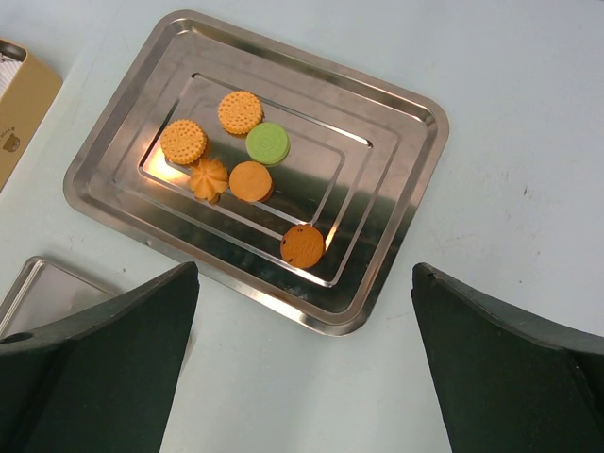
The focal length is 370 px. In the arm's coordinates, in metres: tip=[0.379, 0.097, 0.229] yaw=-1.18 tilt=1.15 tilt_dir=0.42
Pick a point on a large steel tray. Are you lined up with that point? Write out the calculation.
Large steel tray: pixel (310, 64)
Where the gripper would land if lowered vertically: (320, 303)
Error right in the image: about -0.006 m
Error up in the image: about 0.254 m
Image right, in the arm's axes = (cos(yaw), sin(yaw)) = (cos(-1.18), sin(-1.18)) = (0.381, -0.925)
Image up, in the arm's axes = (-sin(yaw), cos(yaw)) = (0.925, 0.381)
Move = error right * image right + error up * image up = -0.006 * (0.381, -0.925) + 0.254 * (0.925, 0.381) = (0.233, 0.102) m
Goal = tip + move = (0.379, 0.097) + (0.233, 0.102) = (0.612, 0.199) m
Length of the move = sqrt(0.233^2 + 0.102^2) = 0.254 m
Lined up (within 0.02 m)? 0.254 >= 0.02, so no
